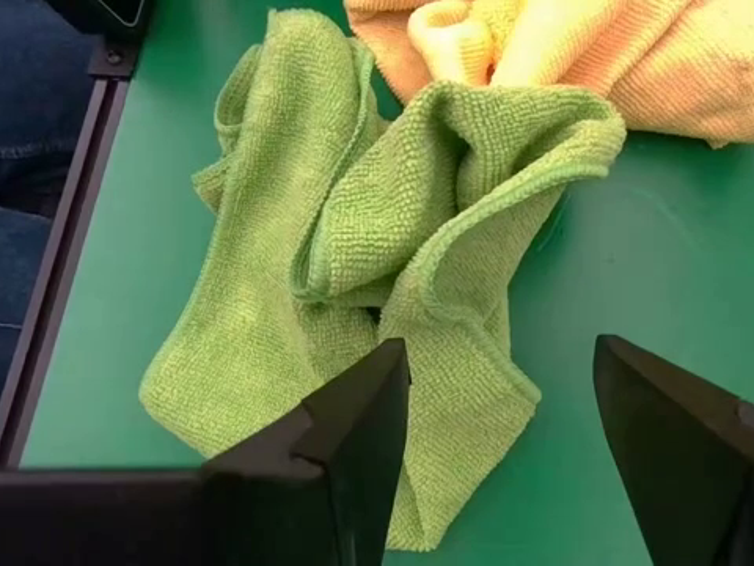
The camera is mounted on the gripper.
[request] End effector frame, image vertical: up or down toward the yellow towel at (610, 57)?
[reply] Up.
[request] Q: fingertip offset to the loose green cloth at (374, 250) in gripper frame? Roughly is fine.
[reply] Left by 0.03 m, up by 0.01 m, forward by 0.05 m.
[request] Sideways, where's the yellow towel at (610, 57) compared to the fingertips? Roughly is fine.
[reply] Right by 0.05 m.
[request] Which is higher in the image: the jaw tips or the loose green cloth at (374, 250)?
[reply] The loose green cloth at (374, 250).
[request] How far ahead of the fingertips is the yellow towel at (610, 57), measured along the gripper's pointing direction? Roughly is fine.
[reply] 0.11 m.
